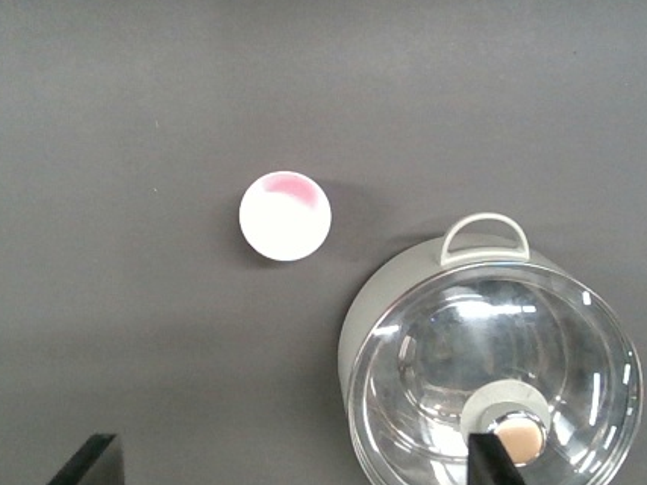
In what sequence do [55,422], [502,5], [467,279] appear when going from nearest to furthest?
[467,279] → [502,5] → [55,422]

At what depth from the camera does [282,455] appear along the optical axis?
622 millimetres

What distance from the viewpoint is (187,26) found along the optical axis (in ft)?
1.798

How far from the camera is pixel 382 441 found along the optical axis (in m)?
0.495

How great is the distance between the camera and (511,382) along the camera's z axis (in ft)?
1.473

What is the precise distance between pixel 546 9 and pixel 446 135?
148 mm

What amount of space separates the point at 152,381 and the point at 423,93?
15.67 inches

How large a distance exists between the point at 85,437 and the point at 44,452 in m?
0.048

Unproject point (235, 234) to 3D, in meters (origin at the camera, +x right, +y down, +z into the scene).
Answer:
(-0.087, -0.008, 0.583)

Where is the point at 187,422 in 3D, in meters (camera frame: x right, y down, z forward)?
(-0.143, 0.189, 0.613)

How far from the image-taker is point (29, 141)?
0.563 meters

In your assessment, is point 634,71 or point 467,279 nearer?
point 467,279

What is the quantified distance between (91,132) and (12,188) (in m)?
0.097

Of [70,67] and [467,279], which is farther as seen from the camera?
[70,67]

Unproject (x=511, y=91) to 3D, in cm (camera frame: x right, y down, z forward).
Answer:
(18.0, -14.5, 56.3)

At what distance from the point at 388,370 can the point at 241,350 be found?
152mm

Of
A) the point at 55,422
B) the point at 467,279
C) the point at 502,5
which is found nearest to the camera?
the point at 467,279

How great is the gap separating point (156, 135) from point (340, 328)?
0.263 m

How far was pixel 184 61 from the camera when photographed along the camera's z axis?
0.553 metres

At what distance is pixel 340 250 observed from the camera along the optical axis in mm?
588

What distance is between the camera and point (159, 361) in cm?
60.2

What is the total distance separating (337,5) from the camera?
1.797ft

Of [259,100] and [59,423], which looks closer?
[259,100]
